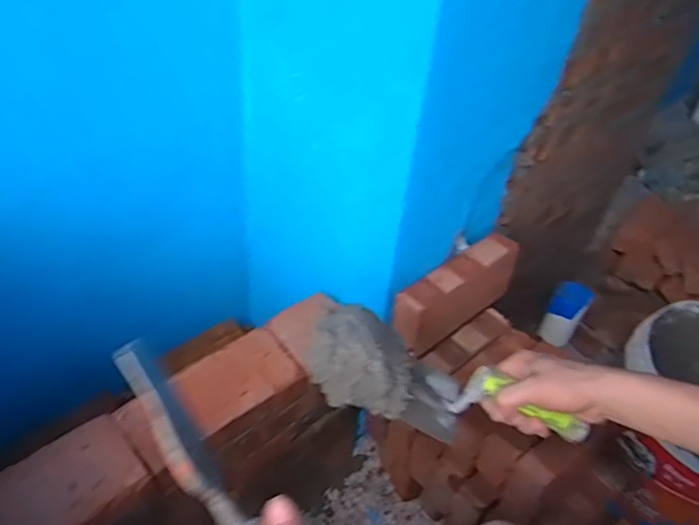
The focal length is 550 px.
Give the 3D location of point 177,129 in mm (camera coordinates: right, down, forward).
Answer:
(-243, -188, 785)

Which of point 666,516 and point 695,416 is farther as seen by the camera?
point 666,516

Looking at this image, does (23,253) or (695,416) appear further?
(23,253)

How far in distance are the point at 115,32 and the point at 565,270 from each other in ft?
3.742

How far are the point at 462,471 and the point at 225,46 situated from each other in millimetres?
663

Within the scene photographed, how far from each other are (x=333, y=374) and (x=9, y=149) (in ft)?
1.636

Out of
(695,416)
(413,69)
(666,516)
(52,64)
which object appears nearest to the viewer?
(695,416)

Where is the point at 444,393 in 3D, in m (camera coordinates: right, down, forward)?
(0.107, 0.146, 0.620)

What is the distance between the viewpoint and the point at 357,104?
0.656m

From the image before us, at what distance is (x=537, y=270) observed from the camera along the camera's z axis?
56.21 inches

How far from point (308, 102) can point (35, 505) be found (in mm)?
565

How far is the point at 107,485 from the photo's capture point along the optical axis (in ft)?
1.930

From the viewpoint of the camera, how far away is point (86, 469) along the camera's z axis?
23.51 inches

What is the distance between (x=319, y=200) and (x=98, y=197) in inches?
12.26

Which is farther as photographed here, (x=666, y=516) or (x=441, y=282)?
(x=666, y=516)

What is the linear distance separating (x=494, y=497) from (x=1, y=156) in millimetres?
777

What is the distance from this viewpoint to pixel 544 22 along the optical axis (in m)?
0.676

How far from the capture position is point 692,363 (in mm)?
1032

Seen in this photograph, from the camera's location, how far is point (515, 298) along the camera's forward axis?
1.453 metres

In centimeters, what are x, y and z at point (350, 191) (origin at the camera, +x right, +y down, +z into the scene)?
(0.1, -9.5, 74.0)

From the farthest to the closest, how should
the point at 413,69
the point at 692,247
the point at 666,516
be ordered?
the point at 692,247, the point at 666,516, the point at 413,69

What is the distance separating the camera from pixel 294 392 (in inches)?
28.68

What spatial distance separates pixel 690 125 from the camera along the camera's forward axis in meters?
2.133
